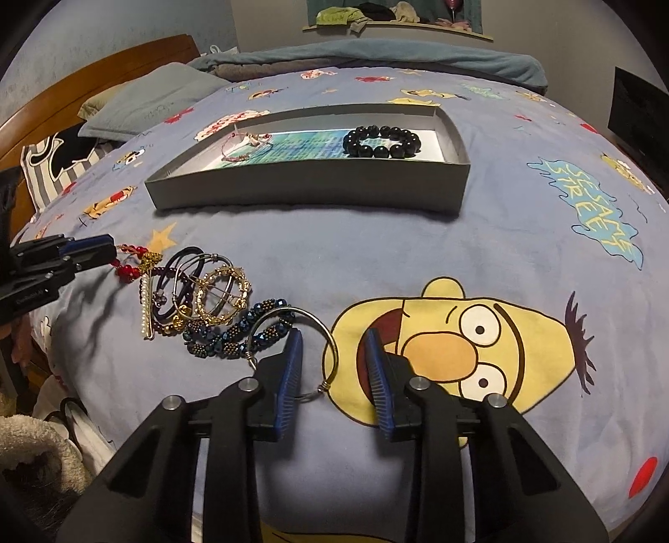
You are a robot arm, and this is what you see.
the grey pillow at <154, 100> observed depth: 669 mm
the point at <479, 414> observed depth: 63 mm
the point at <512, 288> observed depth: 118 mm
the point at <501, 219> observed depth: 149 mm
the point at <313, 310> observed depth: 133 mm
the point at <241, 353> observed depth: 131 mm
